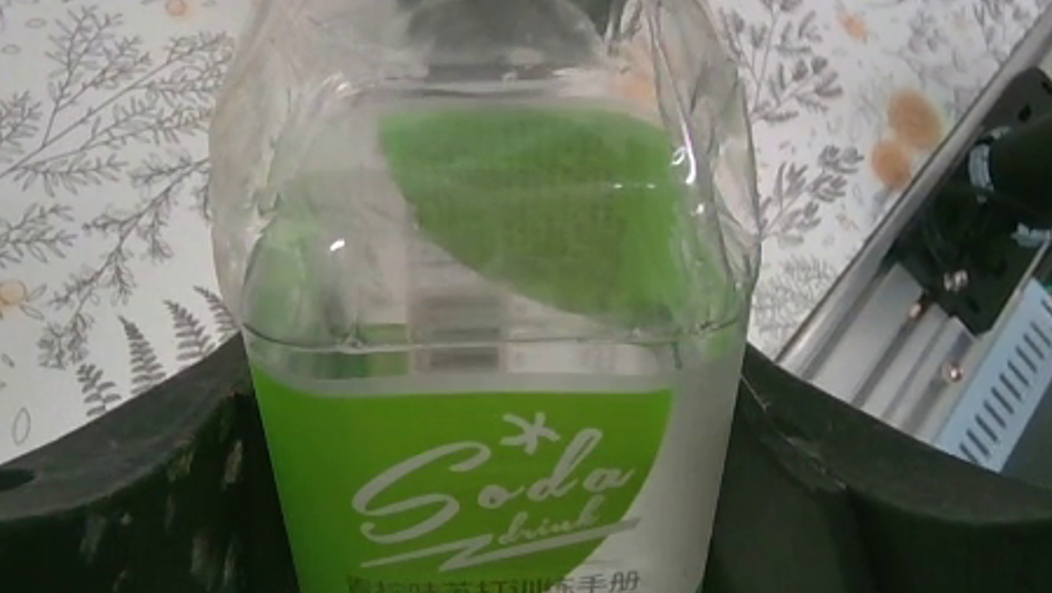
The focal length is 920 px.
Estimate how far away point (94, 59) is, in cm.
38.5
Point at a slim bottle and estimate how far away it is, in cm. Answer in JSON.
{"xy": [486, 244], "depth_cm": 8.2}
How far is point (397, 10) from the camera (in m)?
0.083
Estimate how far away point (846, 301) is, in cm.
48.4
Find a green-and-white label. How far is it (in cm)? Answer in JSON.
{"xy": [502, 544], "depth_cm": 9.3}
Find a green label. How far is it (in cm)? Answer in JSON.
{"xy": [443, 509], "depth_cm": 9.1}
